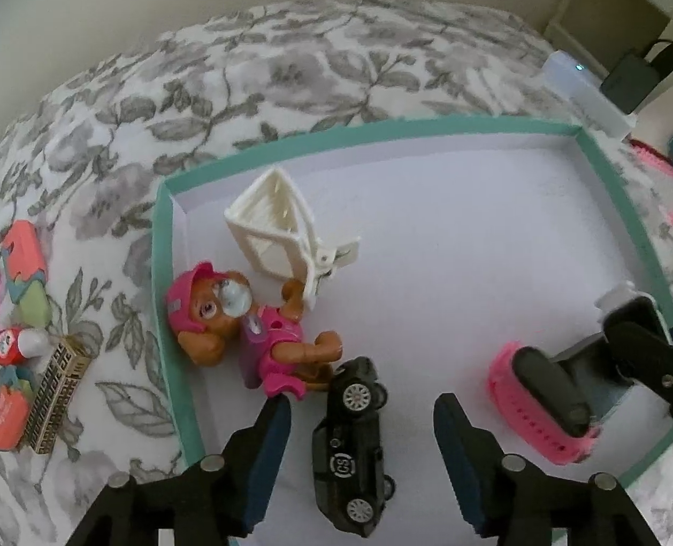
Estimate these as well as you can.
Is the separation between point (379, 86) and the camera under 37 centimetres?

Yep.

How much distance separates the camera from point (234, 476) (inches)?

2.7 inches.

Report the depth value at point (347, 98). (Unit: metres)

0.218 metres.

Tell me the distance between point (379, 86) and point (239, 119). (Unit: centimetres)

10.7 centimetres.

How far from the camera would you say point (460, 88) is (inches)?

8.9 inches.

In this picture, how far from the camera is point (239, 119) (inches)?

8.3 inches.

